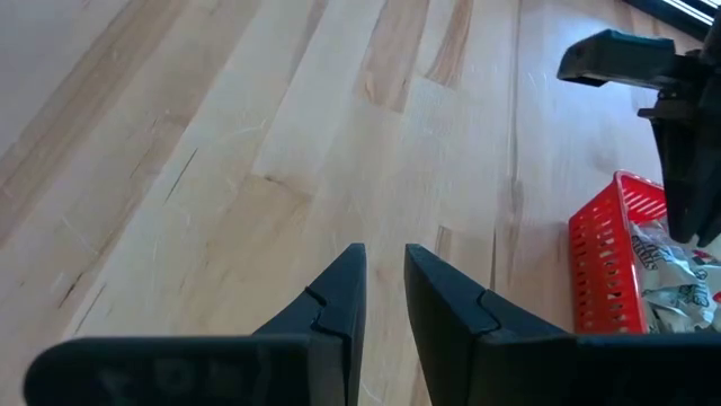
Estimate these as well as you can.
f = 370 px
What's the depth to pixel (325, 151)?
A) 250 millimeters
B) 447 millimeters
A
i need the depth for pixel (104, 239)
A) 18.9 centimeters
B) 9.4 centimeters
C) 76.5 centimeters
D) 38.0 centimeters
A
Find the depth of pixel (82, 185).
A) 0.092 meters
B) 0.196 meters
B
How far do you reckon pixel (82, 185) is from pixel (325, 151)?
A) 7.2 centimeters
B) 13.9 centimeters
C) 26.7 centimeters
B
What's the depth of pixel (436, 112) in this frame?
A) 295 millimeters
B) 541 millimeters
A
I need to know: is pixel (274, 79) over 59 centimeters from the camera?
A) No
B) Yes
A
